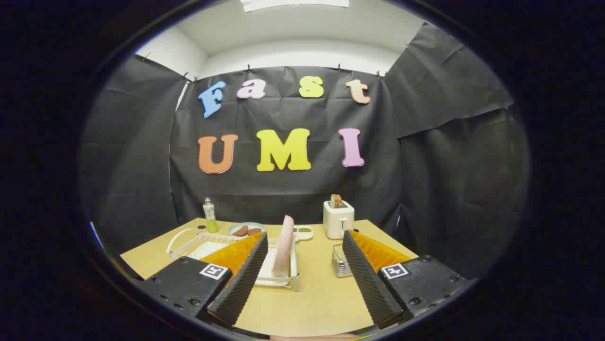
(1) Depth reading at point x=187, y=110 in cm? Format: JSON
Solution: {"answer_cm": 83.0}
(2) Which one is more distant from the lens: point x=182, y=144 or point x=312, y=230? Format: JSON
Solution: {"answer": "point x=182, y=144"}
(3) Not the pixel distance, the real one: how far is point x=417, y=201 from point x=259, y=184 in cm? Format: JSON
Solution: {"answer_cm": 101.4}
